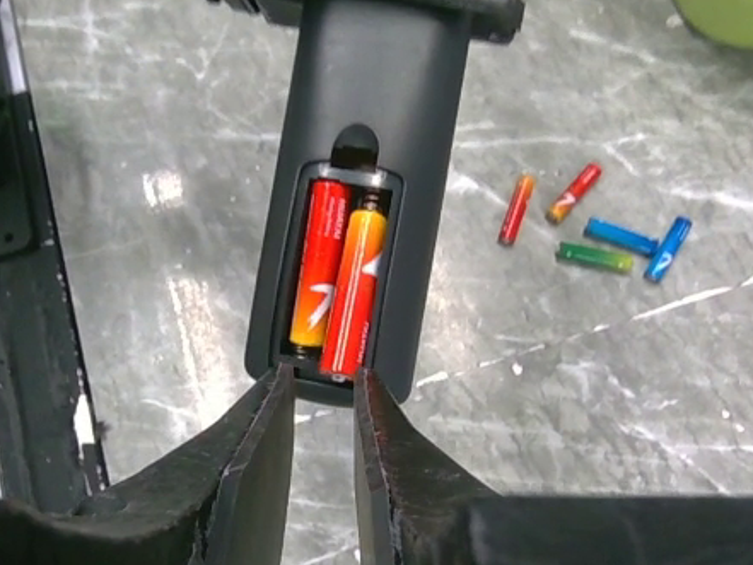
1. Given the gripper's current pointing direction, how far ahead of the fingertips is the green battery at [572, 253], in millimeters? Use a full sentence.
Measured along the approach axis, the fingertips are short of the green battery at [572, 253] by 203 mm.
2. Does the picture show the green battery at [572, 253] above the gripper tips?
Yes.
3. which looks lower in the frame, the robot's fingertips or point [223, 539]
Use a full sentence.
Point [223, 539] is lower in the frame.
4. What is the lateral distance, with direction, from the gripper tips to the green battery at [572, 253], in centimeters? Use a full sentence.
I need to move sideways to line up with the green battery at [572, 253], and the move is 14.3 cm to the right.
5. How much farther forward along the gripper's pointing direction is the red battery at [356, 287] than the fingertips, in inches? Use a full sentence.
The forward distance from the fingertips along the approach axis to the red battery at [356, 287] is 1.2 in.
